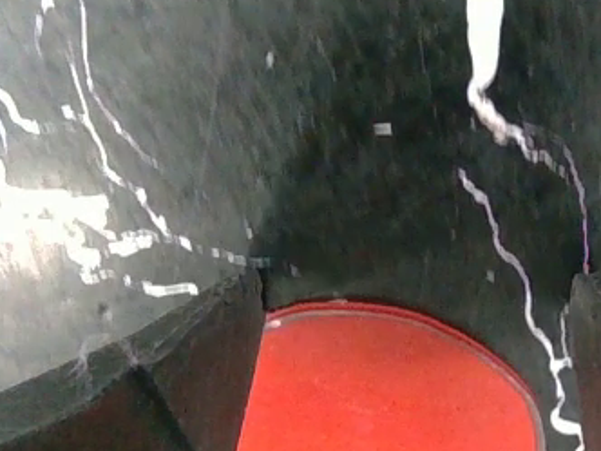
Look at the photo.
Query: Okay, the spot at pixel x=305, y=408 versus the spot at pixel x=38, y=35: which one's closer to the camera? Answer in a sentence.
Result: The spot at pixel x=38, y=35 is closest.
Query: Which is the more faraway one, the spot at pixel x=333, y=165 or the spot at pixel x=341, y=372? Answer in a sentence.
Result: The spot at pixel x=341, y=372, it's more distant.
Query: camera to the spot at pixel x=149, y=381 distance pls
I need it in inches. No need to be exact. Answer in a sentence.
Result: The depth is 4 inches.
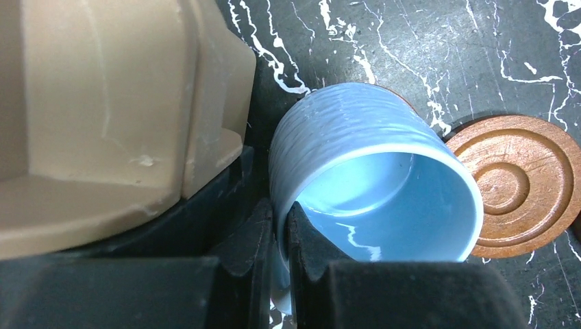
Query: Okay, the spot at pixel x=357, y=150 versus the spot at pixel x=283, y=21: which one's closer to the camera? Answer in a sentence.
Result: The spot at pixel x=357, y=150 is closest.
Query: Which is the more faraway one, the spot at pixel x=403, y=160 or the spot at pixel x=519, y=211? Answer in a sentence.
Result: The spot at pixel x=519, y=211, it's more distant.
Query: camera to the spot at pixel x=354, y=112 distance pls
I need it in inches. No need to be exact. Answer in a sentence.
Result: The depth is 5 inches.
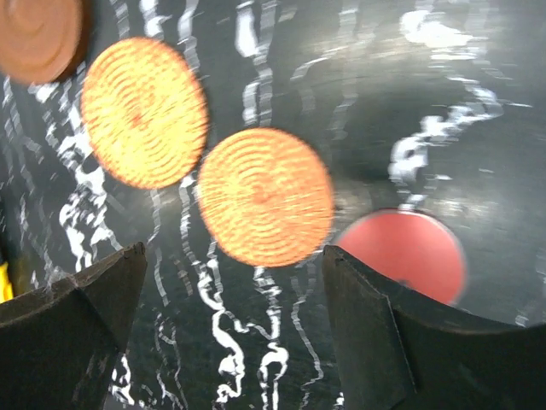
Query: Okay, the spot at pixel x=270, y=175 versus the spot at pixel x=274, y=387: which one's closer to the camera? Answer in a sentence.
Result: The spot at pixel x=270, y=175 is closest.
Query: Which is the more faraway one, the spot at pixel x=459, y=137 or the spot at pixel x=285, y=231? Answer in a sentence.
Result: The spot at pixel x=285, y=231, it's more distant.
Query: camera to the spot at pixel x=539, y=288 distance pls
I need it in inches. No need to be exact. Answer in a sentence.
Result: The depth is 9 inches.
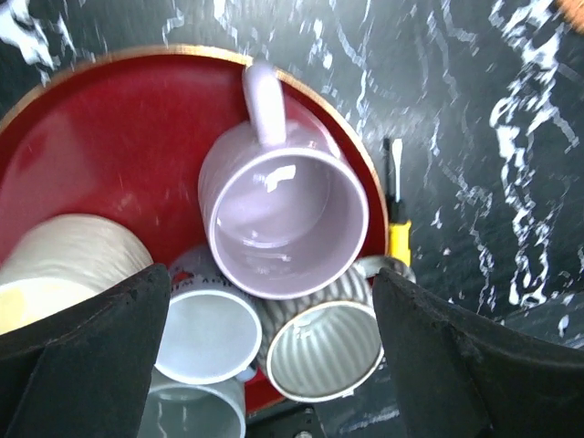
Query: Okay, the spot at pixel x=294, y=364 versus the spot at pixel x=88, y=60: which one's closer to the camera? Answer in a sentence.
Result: The spot at pixel x=88, y=60 is closest.
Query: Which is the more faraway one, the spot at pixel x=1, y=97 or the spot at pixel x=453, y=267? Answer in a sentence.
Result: The spot at pixel x=453, y=267, it's more distant.
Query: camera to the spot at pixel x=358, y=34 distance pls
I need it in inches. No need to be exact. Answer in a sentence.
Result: The depth is 11 inches.
